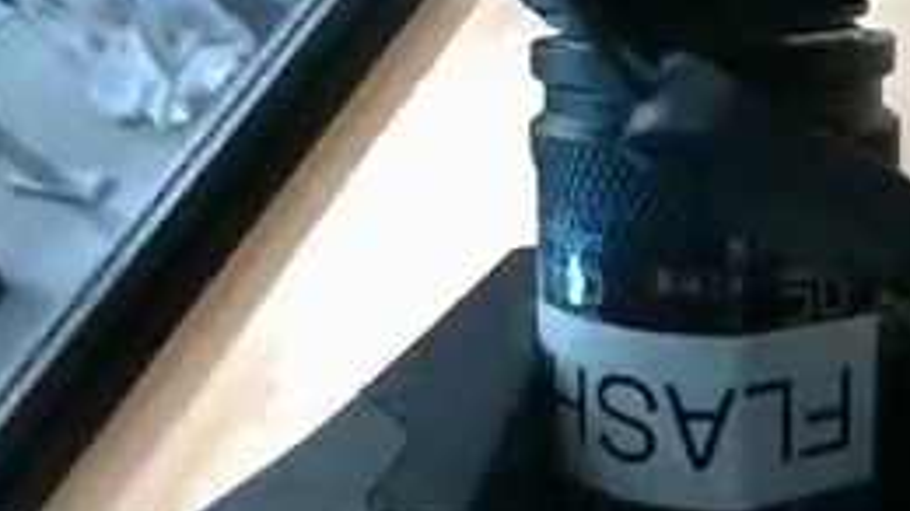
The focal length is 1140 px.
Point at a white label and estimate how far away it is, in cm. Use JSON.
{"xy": [715, 425], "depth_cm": 7.5}
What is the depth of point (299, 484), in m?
0.063
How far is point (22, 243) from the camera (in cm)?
281.1
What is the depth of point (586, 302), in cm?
7.8
